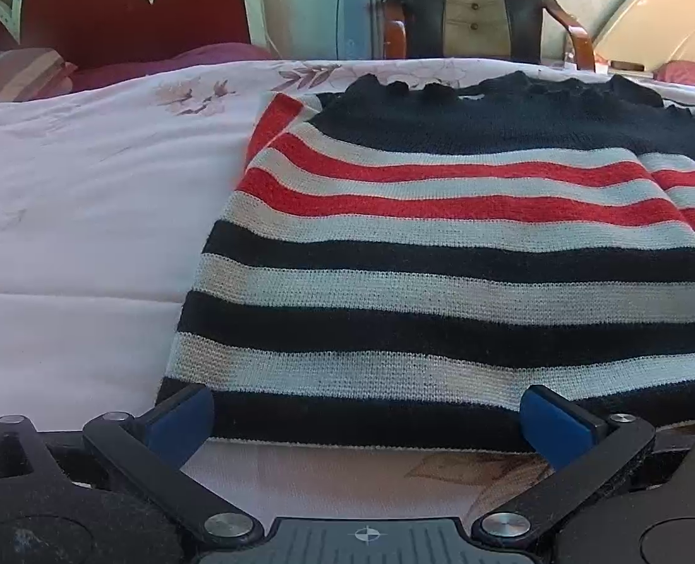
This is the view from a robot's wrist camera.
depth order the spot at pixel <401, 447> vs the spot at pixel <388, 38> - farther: The spot at pixel <388, 38>
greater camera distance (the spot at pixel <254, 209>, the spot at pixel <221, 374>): The spot at pixel <254, 209>
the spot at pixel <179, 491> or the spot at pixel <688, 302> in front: The spot at pixel <179, 491>
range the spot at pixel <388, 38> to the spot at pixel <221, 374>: 111.8 cm
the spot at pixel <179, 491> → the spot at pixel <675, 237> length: 21.3 cm
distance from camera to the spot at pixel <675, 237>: 17.7 cm
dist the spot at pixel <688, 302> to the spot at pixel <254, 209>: 19.4 cm
